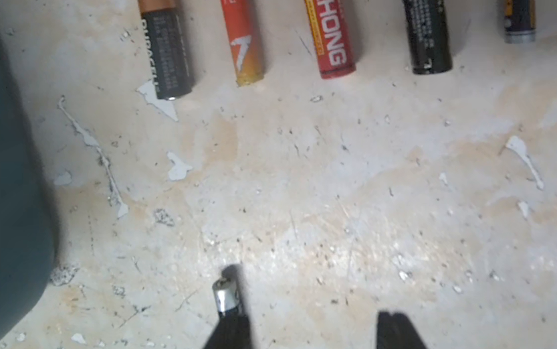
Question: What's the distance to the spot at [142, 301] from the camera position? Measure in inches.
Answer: Roughly 8.8 in from the viewpoint.

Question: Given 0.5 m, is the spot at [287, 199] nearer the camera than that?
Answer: Yes.

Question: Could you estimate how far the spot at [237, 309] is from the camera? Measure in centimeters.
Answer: The spot at [237, 309] sits about 20.6 cm away.

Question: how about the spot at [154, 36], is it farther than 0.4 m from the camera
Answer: No.

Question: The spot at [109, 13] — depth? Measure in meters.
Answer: Close to 0.182 m.

